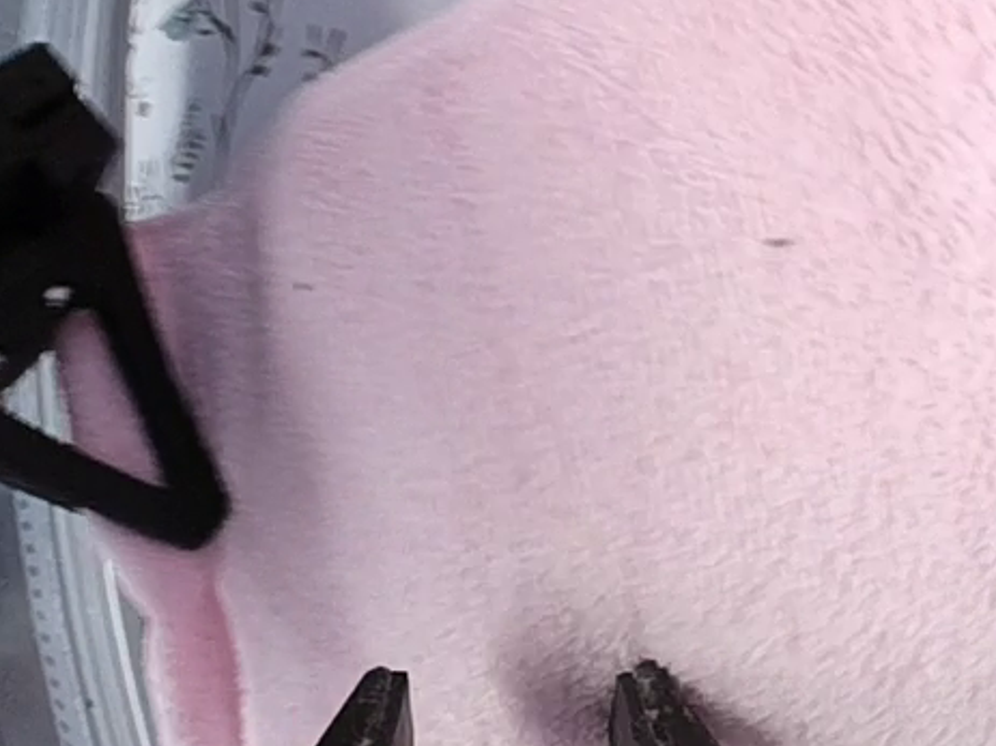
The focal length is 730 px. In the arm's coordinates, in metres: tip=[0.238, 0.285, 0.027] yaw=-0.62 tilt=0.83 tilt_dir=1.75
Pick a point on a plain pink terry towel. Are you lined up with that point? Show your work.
Plain pink terry towel: at (702, 310)
Going straight down, the gripper lands at: (587, 657)
Error right in the picture: about 0.020 m
Error up in the picture: about 0.054 m
Picture right, in the arm's axes = (cos(yaw), sin(yaw)) = (cos(-0.62), sin(-0.62)) = (0.814, -0.581)
Picture up, in the arm's axes = (-sin(yaw), cos(yaw)) = (0.581, 0.814)
Move = error right * picture right + error up * picture up = 0.020 * (0.814, -0.581) + 0.054 * (0.581, 0.814) = (0.048, 0.032) m
New position = tip + move = (0.238, 0.285) + (0.048, 0.032) = (0.286, 0.317) m
Length of the move = sqrt(0.048^2 + 0.032^2) = 0.058 m
Lined up (within 0.02 m)? 0.058 >= 0.02, so no
